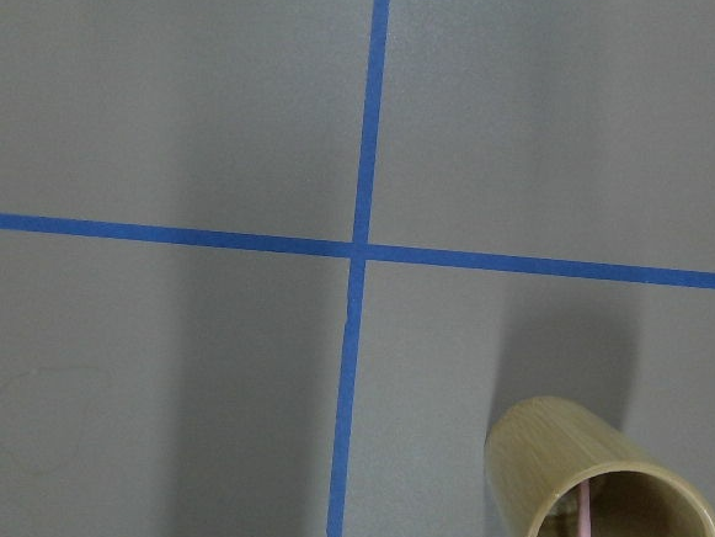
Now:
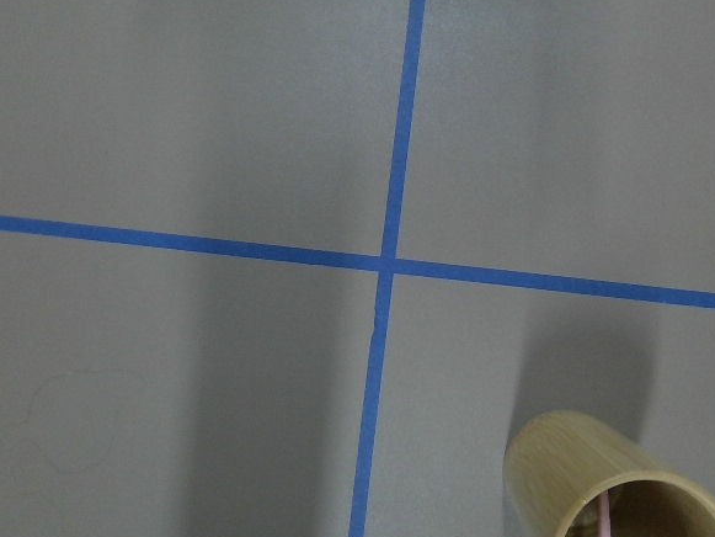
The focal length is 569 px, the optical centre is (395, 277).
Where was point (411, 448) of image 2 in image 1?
[389, 439]
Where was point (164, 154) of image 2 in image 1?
[123, 141]
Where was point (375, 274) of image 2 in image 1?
[347, 260]
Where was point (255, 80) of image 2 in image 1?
[216, 61]
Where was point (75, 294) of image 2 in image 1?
[37, 290]
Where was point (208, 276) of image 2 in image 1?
[174, 267]
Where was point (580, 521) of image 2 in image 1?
[563, 509]
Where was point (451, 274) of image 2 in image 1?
[425, 258]
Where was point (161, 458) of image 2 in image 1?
[133, 456]
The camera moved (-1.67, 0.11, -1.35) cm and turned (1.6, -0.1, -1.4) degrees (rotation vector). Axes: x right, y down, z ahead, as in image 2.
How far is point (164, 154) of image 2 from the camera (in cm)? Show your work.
In image 1: (123, 141)
Lens distortion: small
Corrected for the turn = (123, 141) rotated by (-1.6, 0.1, 1.4) degrees = (129, 151)
Shift in x = 129 − 164 = -35 px
Pixels from centre = 129 − 395 = -266 px
Depth = (focal length × move right − pixels from centre × move ahead) ÷ shift = (569 × (-1.67) − (-266) × (-1.35)) ÷ (-35) = (-950.23 − 359.1) ÷ (-35) = -1309.33 ÷ (-35) = 37.4 cm
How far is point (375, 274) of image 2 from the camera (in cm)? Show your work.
In image 1: (347, 260)
Lens distortion: small
Corrected for the turn = (347, 260) rotated by (-1.6, 0.1, 1.4) degrees = (348, 275)
Shift in x = 348 − 375 = -27 px
Pixels from centre = 348 − 395 = -47 px
Depth = (focal length × move right − pixels from centre × move ahead) ÷ shift = (569 × (-1.67) − (-47) × (-1.35)) ÷ (-27) = (-950.23 − 63.45) ÷ (-27) = -1013.68 ÷ (-27) = 37.5 cm
